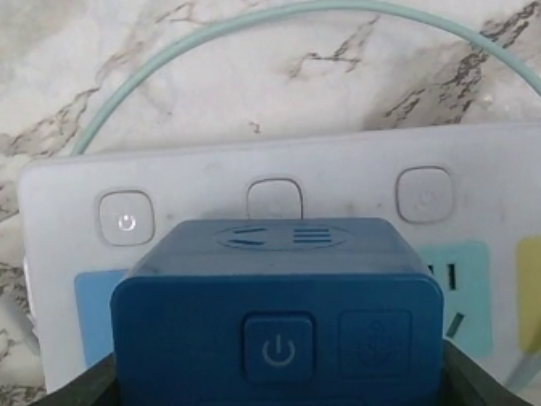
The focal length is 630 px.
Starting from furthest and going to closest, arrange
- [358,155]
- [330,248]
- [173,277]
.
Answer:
[358,155] → [330,248] → [173,277]

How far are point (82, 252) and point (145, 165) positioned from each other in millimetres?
32

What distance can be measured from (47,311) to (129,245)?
3.2cm

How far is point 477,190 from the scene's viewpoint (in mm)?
184

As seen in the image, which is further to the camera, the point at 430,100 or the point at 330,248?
the point at 430,100

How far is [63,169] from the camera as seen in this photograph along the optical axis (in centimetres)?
19.3

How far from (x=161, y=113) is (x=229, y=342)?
0.411 ft

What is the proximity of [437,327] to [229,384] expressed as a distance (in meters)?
0.039

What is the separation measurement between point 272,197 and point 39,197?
0.068 meters

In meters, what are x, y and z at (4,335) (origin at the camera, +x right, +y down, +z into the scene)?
(-0.095, 0.048, 0.230)

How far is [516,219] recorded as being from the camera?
18.3cm

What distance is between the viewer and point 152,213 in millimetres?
190

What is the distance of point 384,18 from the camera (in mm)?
210

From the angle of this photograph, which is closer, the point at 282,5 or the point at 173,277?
the point at 173,277

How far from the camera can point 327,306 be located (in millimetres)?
109

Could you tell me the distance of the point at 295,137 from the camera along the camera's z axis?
0.215 meters

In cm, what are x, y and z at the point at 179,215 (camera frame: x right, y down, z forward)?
(-2.7, 0.4, 19.0)

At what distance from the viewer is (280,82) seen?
0.215m

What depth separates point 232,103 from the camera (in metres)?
0.217

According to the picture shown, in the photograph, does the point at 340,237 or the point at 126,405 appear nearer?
the point at 126,405

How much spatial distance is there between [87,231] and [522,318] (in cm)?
13.2

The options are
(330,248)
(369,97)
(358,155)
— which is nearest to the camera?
(330,248)

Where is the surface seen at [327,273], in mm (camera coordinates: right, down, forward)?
(10, 12, 110)
